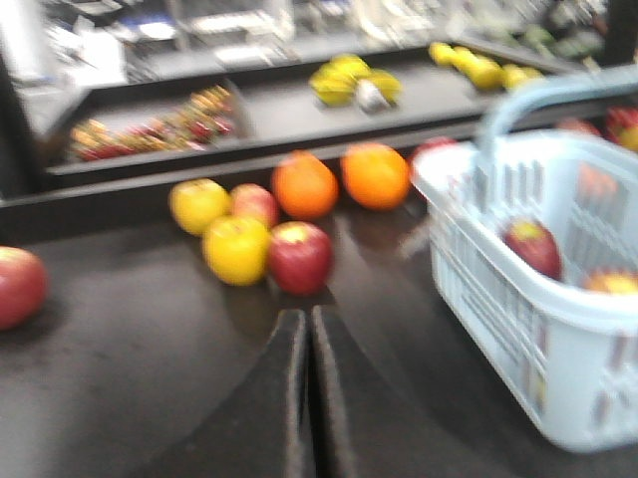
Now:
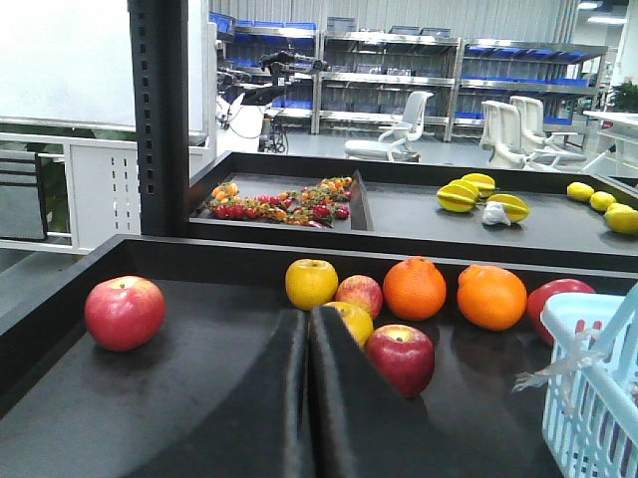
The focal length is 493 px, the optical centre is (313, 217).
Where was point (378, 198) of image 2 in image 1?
[258, 106]
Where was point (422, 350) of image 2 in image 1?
[319, 244]
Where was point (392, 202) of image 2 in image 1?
[272, 107]
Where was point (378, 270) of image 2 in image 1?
[267, 179]
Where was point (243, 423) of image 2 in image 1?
on the gripper
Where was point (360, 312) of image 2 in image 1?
[256, 224]
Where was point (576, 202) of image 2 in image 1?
[442, 67]
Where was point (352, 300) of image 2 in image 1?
[246, 214]
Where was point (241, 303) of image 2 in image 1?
[134, 246]
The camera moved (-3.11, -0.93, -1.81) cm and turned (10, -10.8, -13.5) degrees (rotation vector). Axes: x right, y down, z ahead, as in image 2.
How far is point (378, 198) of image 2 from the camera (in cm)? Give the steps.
In image 1: (258, 106)
Lens distortion: small
Corrected for the turn = (258, 106) rotated by (-10, 10.8, 13.5) degrees = (368, 195)
Parallax in x = 368 - 378 = -10 px
Pixels from centre = 368 - 313 = 55 px
Depth = (focal length × move right - pixels from centre × move ahead) / parallax = (493 × (-3.11) - 55 × (-1.81)) / (-10) = (-1533.23 - (-99.55)) / (-10) = -1433.68 / (-10) = 143.4 cm
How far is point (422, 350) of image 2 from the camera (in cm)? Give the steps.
In image 1: (319, 244)
Lens distortion: small
Corrected for the turn = (319, 244) rotated by (-10, 10.8, 13.5) degrees = (397, 345)
Parallax in x = 397 - 422 = -25 px
Pixels from centre = 397 - 313 = 84 px
Depth = (focal length × move right - pixels from centre × move ahead) / parallax = (493 × (-3.11) - 84 × (-1.81)) / (-25) = (-1533.23 - (-152.04)) / (-25) = -1381.19 / (-25) = 55.2 cm
